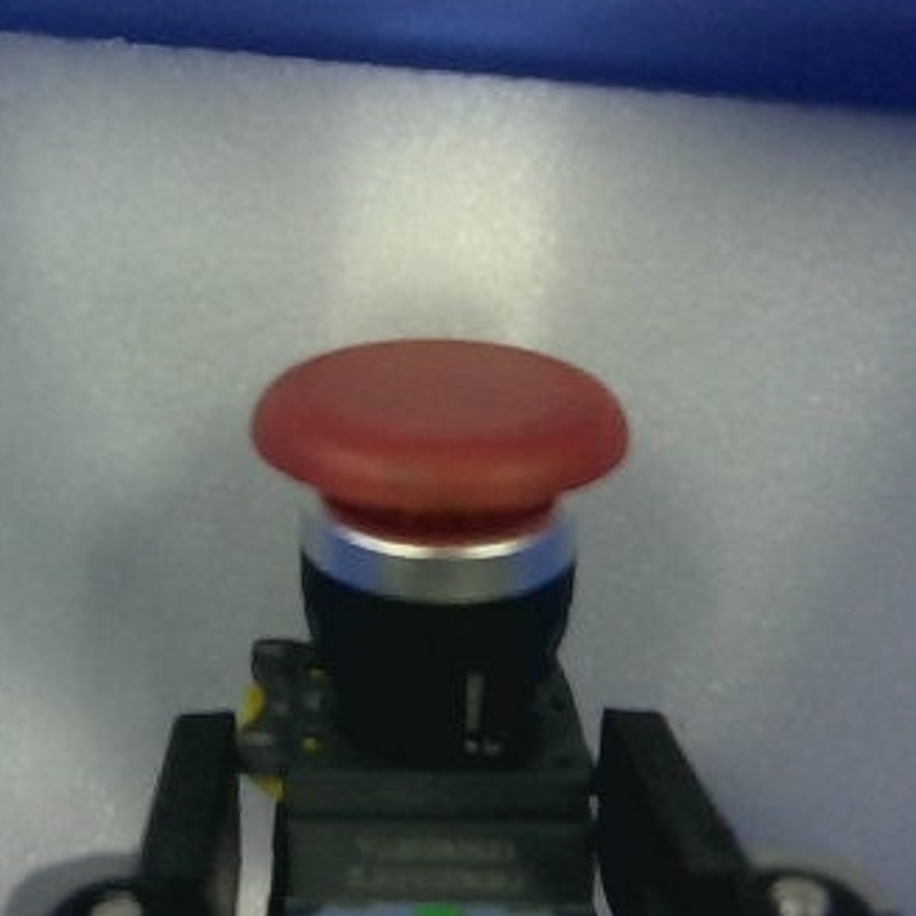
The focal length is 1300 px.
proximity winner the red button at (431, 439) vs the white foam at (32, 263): The red button.
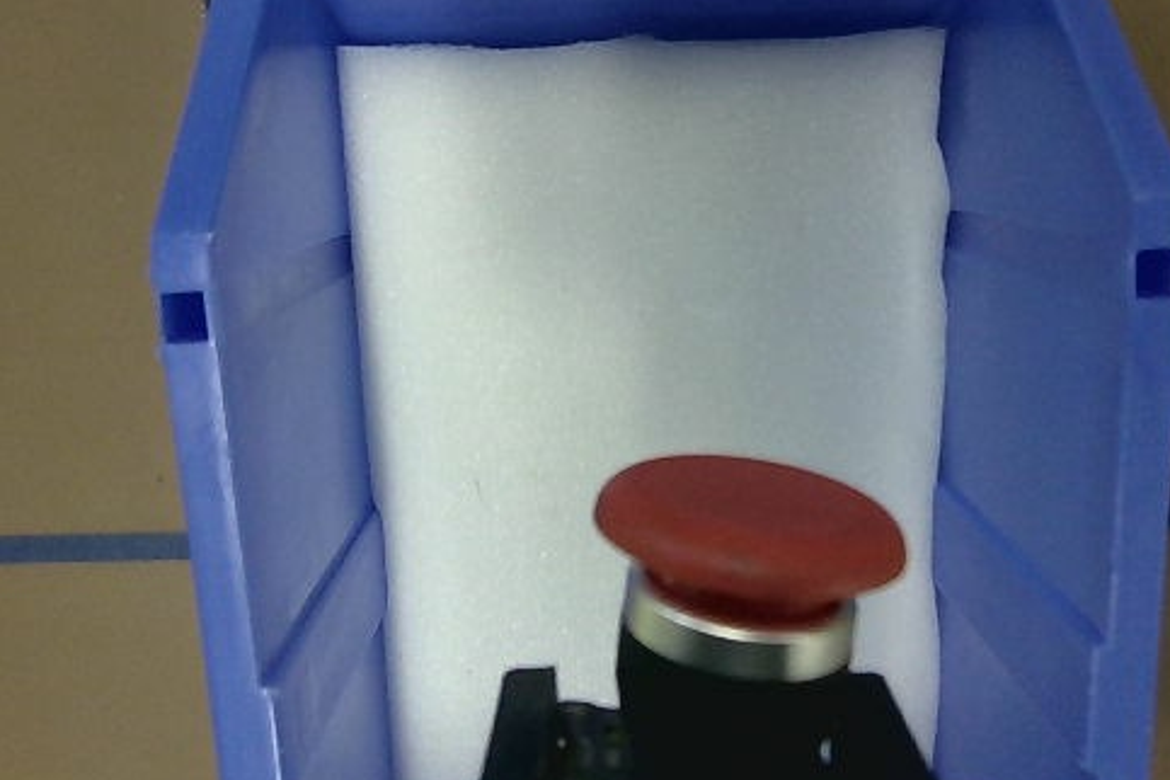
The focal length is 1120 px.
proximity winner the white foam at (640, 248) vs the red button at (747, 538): The red button.
